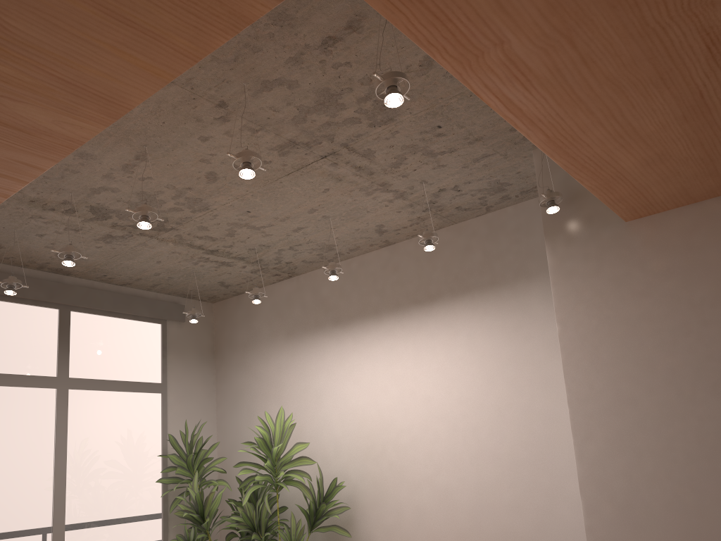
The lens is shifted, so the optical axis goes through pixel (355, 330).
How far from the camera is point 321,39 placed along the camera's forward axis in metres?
2.66

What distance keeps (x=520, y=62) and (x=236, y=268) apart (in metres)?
4.02

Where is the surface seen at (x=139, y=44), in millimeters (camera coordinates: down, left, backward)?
(-676, 509, -1465)

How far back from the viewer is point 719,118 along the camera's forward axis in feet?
7.69

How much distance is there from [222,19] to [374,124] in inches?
80.5

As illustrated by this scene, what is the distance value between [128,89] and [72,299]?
4266mm

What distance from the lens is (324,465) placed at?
18.0 feet

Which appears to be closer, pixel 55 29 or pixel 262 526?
pixel 55 29

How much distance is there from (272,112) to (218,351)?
380 centimetres

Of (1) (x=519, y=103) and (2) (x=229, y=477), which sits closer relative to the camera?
(1) (x=519, y=103)

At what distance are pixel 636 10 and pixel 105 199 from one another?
11.0 ft

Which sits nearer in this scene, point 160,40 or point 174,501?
point 160,40

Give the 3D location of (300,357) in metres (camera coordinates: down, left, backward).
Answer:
(0.25, 0.52, -5.81)

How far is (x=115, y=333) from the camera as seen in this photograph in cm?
575

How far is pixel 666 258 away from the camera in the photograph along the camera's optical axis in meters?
3.23

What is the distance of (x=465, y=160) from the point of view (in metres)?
3.86

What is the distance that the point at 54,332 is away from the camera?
5.31m

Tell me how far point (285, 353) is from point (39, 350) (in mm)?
2111

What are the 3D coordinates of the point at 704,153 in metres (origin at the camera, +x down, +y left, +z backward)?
(-0.75, -1.47, -2.62)

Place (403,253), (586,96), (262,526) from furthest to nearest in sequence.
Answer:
(403,253)
(262,526)
(586,96)

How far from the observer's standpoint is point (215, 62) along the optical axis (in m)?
2.76

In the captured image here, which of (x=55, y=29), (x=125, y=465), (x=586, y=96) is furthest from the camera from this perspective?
(x=125, y=465)

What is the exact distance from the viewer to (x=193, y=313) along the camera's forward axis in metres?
5.48
